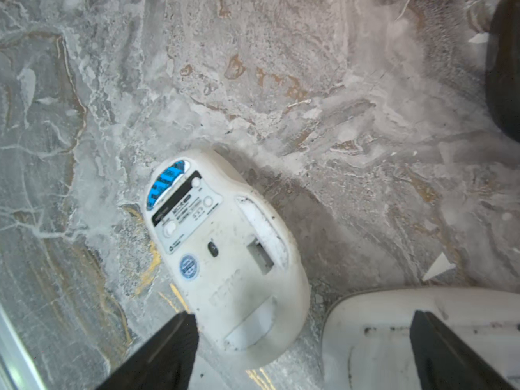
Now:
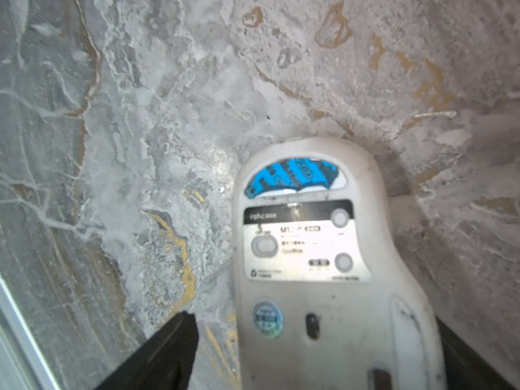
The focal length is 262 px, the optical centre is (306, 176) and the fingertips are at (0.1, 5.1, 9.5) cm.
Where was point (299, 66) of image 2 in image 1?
[217, 92]
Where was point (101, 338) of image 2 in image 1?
[84, 321]
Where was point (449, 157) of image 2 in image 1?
[312, 125]
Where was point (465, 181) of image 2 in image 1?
[324, 137]
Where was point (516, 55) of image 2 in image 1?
[334, 64]
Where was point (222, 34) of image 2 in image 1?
[168, 82]
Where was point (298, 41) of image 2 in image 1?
[214, 78]
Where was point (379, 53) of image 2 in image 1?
[262, 76]
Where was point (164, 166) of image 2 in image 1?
[133, 171]
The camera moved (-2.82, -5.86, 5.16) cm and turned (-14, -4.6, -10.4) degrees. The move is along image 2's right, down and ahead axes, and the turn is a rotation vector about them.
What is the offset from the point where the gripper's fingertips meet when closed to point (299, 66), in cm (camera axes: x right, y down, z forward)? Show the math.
Same point in image 1: (217, 92)
Lens distortion: small
Without the rotation = (217, 92) rotated by (14, 4.6, 10.4) degrees = (255, 2)
Shift in y = 2 - 66 = -64 px
Pixels from centre = 2 - 176 = -174 px
Depth = (focal length × move down - pixels from centre × move ahead) / shift = (262 × (-5.86) - (-174) × 5.16) / (-64) = (-1535.32 - (-897.84)) / (-64) = -637.48 / (-64) = 10.0 cm
Right of the camera ≈ -0.3 cm
Down from the camera ≈ -3.9 cm
From the fingertips = (right, down, depth) - fingertips = (-0.3, -3.9, 10.0) - (0.1, 5.1, 9.5) = (-0.4, -9.0, 0.5) cm
Would the fingertips close on that exact spot? no
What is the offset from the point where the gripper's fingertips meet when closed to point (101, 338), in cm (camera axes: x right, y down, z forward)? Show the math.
Same point in image 1: (84, 321)
Lens distortion: small
Without the rotation = (84, 321) rotated by (14, 4.6, 10.4) degrees = (119, 207)
Shift in y = 207 - 338 = -131 px
Pixels from centre = 207 - 176 = 31 px
Depth = (focal length × move down - pixels from centre × move ahead) / shift = (262 × (-5.86) - 31 × 5.16) / (-131) = (-1535.32 - 159.96) / (-131) = -1695.28 / (-131) = 12.9 cm
Right of the camera ≈ -10.0 cm
Down from the camera ≈ 7.4 cm
From the fingertips = (right, down, depth) - fingertips = (-10.0, 7.4, 12.9) - (0.1, 5.1, 9.5) = (-10.1, 2.3, 3.4) cm
Would the fingertips close on that exact spot? no
